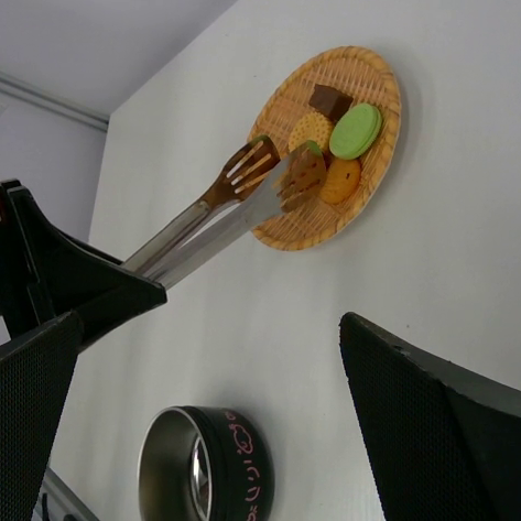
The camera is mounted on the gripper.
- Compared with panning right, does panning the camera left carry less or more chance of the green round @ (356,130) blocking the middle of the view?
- Less.
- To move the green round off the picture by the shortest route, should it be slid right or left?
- Right.
